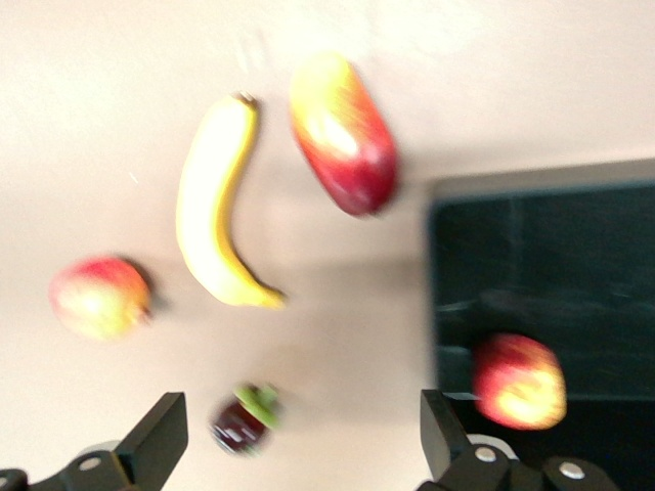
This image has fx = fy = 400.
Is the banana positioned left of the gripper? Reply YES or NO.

YES

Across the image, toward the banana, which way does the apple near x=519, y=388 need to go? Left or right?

Left

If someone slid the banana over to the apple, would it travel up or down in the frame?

Down

